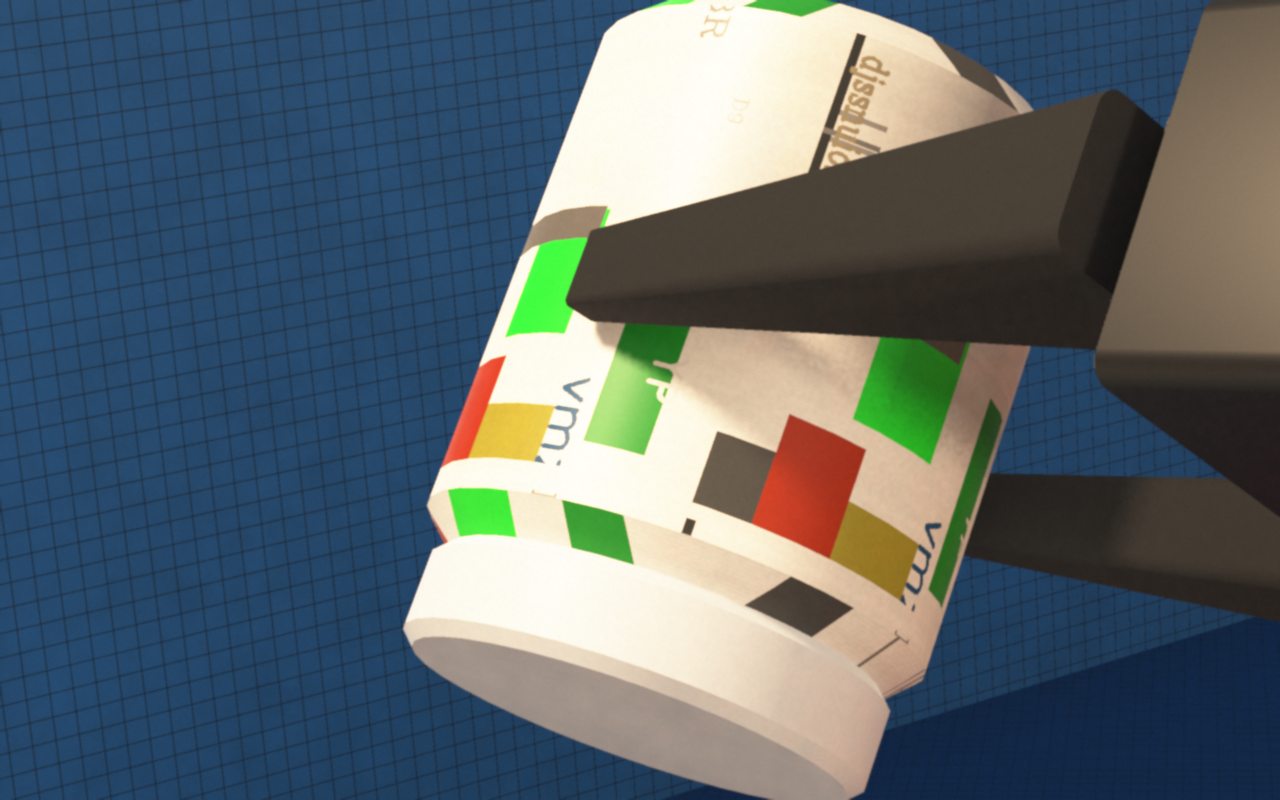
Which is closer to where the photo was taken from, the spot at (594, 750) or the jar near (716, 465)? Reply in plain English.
That would be the jar near (716, 465).
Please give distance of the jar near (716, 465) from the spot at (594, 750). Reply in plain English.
Around 251.2 centimetres, point to point.
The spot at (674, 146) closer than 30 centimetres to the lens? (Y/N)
N
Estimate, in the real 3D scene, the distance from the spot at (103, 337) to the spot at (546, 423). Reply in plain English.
Around 218.0 centimetres.
